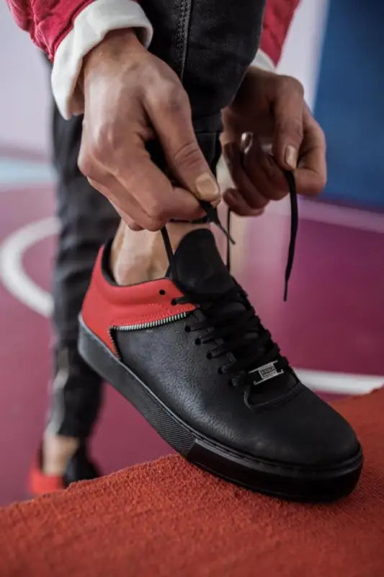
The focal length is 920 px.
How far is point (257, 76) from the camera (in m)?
0.881
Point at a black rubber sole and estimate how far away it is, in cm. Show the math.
Location: (210, 447)
Opposite edges: (78, 350), (333, 499)
Span in pixels = √((333 − 78)² + (499 − 350)²) = 295 px
Real span ≈ 23.3 cm
Depth = focal length × real span / span in pixels = 920 × 23.3 / 295 = 72.7 cm
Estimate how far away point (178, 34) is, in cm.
73.9
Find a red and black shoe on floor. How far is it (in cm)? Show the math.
Location: (215, 378)
Opposite edges: (96, 265), (343, 495)
Span in pixels = √((343 − 96)² + (495 − 265)²) = 338 px
Real span ≈ 27.8 cm
Depth = focal length × real span / span in pixels = 920 × 27.8 / 338 = 75.7 cm
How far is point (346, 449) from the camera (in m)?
0.705
